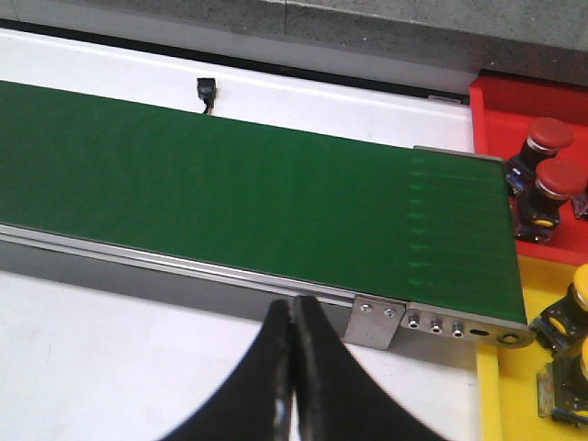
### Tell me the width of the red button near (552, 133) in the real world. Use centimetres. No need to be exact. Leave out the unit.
4

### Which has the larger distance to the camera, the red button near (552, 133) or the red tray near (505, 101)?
red tray

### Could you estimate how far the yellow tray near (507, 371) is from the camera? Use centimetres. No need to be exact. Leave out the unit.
34

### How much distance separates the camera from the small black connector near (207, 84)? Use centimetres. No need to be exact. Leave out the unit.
52

